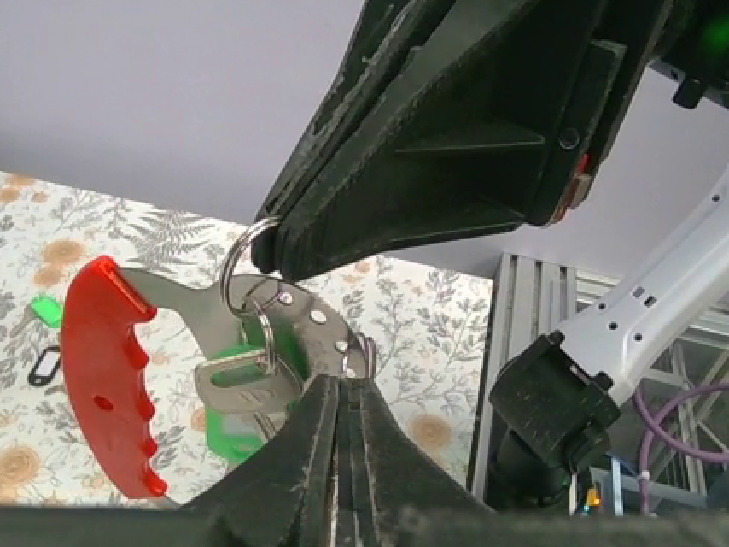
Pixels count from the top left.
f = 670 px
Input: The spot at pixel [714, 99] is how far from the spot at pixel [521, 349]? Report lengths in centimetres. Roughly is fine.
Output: Around 45 centimeters.
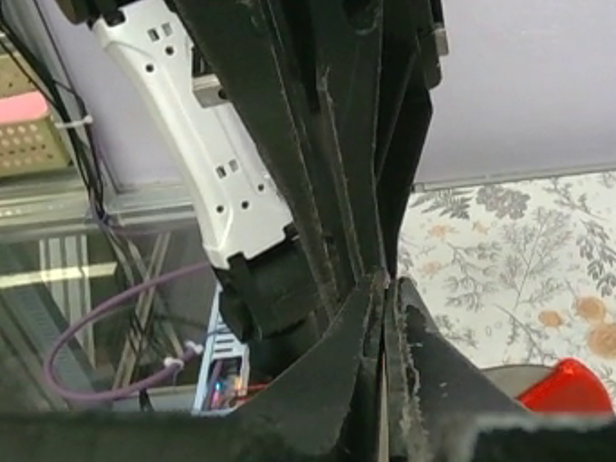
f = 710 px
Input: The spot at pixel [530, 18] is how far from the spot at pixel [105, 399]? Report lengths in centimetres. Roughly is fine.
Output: Around 57 centimeters.
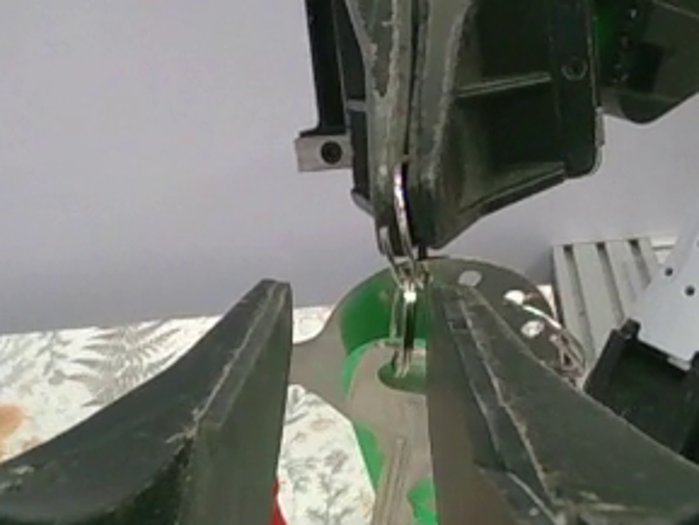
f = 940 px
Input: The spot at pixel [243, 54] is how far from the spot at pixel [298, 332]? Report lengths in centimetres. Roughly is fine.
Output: Around 25 centimeters.
